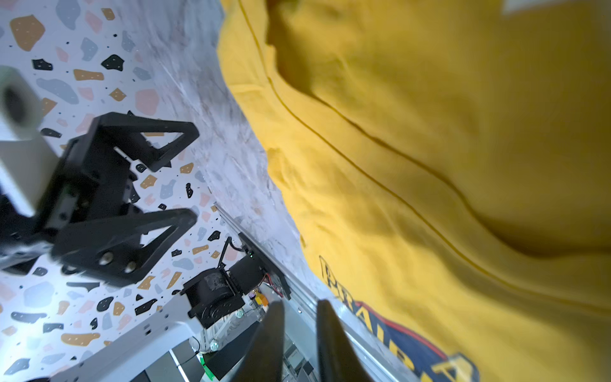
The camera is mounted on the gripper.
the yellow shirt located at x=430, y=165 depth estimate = 7.1 cm.
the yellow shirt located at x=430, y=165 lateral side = Right.
